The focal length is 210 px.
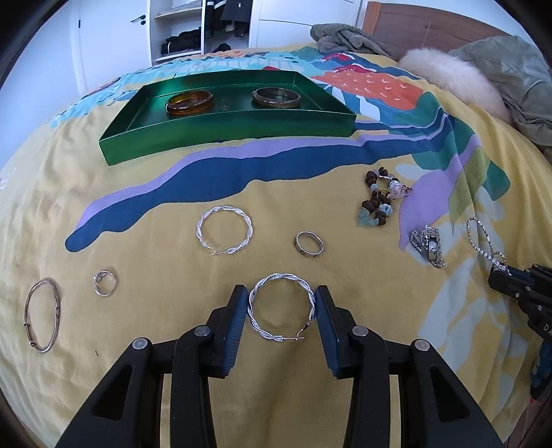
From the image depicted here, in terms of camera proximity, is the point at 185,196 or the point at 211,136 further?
the point at 211,136

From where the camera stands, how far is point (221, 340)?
2.92 inches

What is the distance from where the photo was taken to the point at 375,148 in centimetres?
22.1

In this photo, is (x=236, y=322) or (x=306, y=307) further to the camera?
(x=306, y=307)

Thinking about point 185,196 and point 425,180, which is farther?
point 425,180

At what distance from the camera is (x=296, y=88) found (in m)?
0.335

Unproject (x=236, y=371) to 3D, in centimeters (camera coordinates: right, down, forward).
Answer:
(-2.3, 7.3, 9.5)

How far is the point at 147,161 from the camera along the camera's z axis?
174mm

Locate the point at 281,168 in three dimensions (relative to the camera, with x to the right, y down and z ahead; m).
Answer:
(0.000, -0.060, 0.184)

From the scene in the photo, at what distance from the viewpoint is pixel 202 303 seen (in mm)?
114

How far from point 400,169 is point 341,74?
40.2cm

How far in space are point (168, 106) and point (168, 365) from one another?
303 mm

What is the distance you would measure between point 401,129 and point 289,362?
1.112ft

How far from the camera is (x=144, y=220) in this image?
136 millimetres

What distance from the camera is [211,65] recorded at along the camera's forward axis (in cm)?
41.8

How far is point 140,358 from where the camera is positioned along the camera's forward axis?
55 millimetres

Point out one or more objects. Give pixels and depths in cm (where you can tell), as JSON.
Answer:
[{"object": "twisted silver hoop earring", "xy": [281, 336]}, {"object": "amber bangle", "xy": [189, 101]}, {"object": "bedspread", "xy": [155, 269], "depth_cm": 12.0}, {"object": "grey towel", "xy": [341, 37]}, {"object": "dark bangle", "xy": [276, 97]}, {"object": "wardrobe", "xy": [193, 27]}]

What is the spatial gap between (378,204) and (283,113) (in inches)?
5.20
